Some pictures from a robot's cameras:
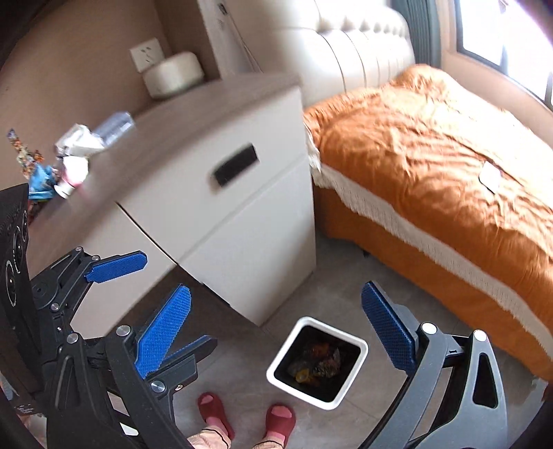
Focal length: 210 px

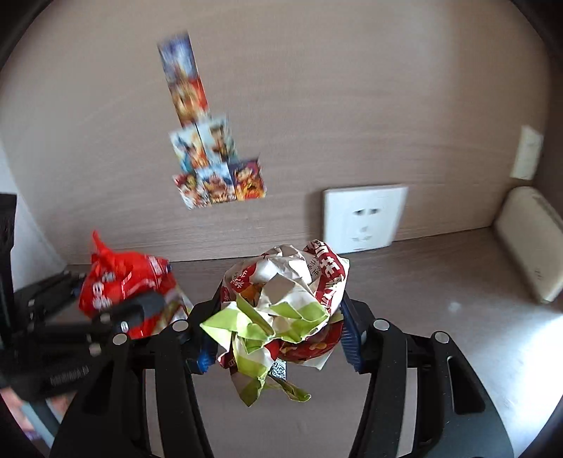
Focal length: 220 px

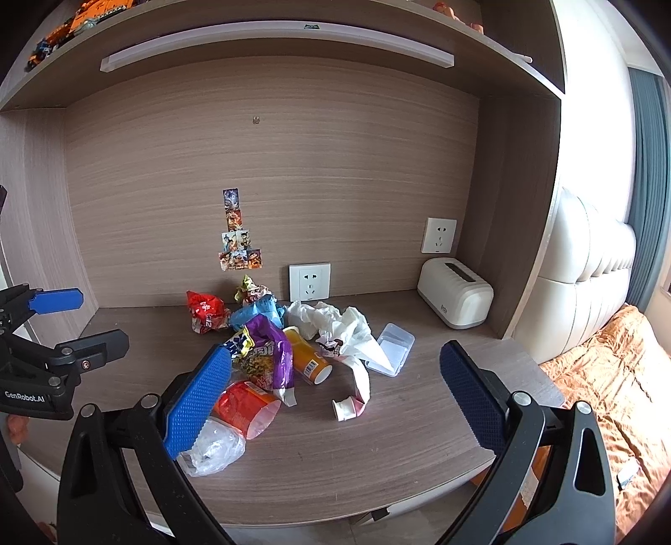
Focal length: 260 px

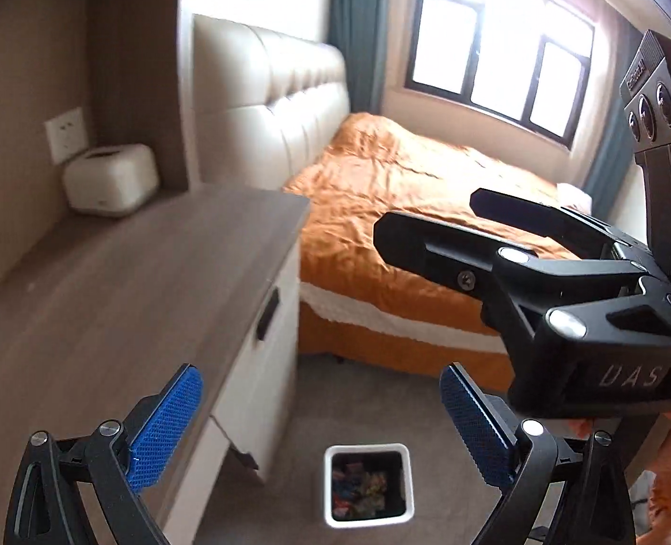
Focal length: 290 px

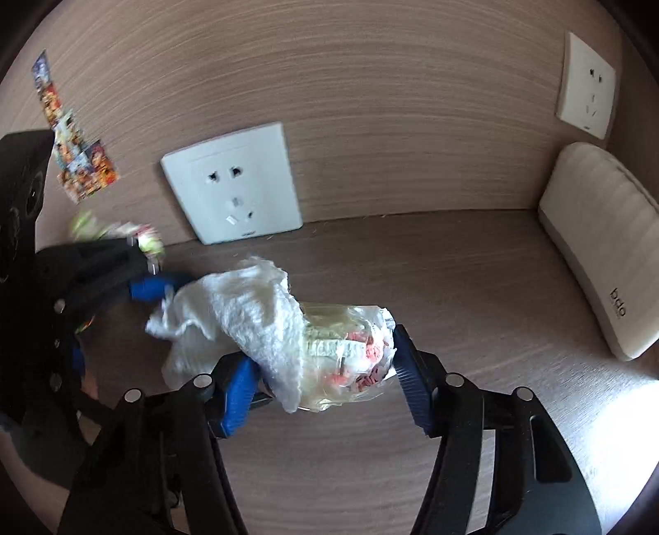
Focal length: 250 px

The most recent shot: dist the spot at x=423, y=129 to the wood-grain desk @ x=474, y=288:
10.8cm
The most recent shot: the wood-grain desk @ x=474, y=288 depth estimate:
14.3cm
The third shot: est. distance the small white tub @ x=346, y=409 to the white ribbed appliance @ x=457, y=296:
30.6cm
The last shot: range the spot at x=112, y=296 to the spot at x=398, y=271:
17.0cm
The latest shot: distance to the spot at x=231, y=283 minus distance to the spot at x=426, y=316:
-3.1cm
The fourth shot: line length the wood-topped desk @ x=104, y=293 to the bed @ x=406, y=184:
116.7cm
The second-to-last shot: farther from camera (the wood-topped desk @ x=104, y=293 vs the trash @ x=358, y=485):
The trash
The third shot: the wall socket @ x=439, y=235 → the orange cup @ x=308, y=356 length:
40.1cm
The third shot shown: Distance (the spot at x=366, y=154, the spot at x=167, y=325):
51.2cm
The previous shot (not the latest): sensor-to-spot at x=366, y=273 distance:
75.6cm
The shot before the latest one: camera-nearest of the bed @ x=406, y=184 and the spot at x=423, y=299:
The spot at x=423, y=299
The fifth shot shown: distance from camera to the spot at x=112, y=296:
9.5cm
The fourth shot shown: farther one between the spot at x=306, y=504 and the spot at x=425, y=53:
The spot at x=425, y=53
